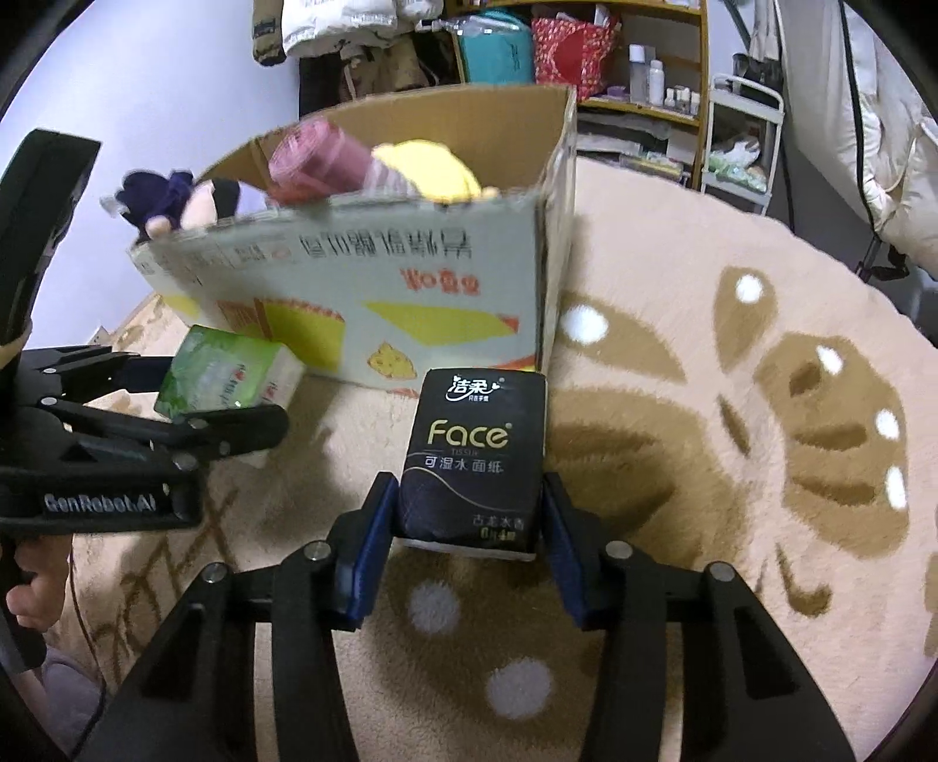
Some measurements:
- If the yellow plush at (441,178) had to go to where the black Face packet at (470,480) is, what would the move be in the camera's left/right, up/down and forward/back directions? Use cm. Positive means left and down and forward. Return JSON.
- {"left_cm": -1.5, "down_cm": 13.9, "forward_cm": -5.5}
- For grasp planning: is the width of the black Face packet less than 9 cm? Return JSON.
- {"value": true}
